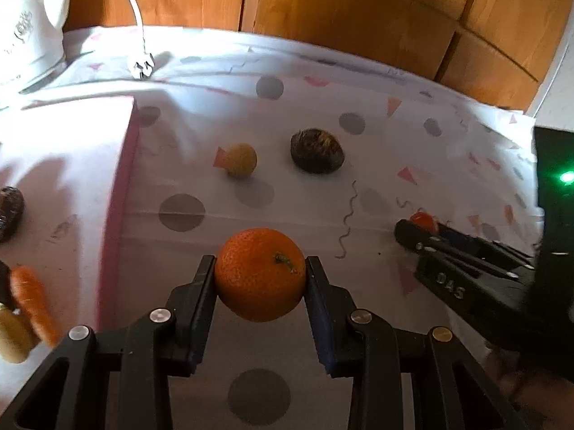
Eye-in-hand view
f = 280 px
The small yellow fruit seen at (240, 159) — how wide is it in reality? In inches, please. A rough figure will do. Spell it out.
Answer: one inch
